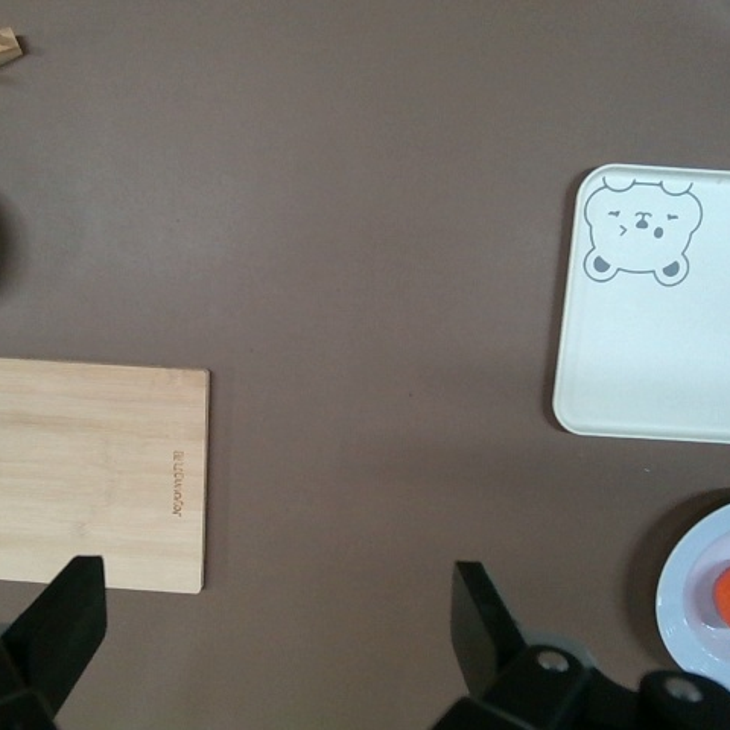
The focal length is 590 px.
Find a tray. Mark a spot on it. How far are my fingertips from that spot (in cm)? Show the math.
Where the fingertips would meet: at (279, 594), depth ≈ 16.4 cm
Tray: at (679, 349), depth ≈ 59.1 cm
Forward = object depth - fingertip depth = 59.1 - 16.4 = 42.7 cm
Right of the fingertips ≈ 37.7 cm
Down from the fingertips ≈ -8.5 cm
Distance = √(forward² + right² + down²) = √(42.7² + 37.7² + (-8.5)²) = 57.6 cm
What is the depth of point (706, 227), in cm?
57.5
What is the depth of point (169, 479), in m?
0.604
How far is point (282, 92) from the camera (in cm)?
56.3
